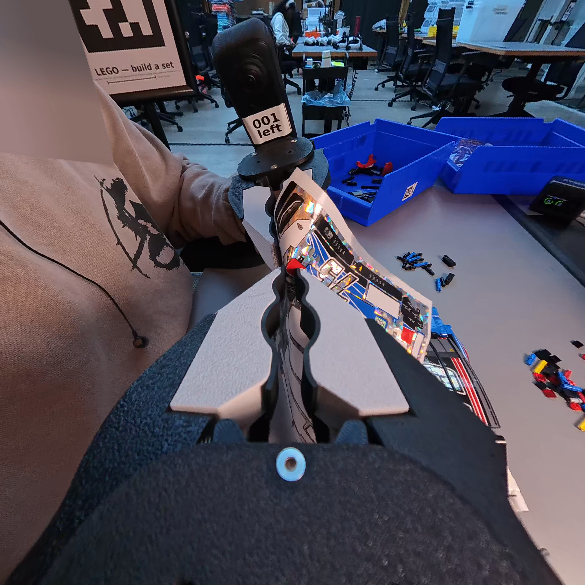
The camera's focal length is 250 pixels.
In terms of distance to the camera, between the table at (494, 253) and the sticker sheet at (348, 278) the larger belongs to the table.
Of point (308, 211) and point (179, 315), the shallower in depth is point (308, 211).
Measured from the camera, point (310, 287) is 113 mm away.
Relative to the camera, point (193, 343) sits at a depth of 83 mm.
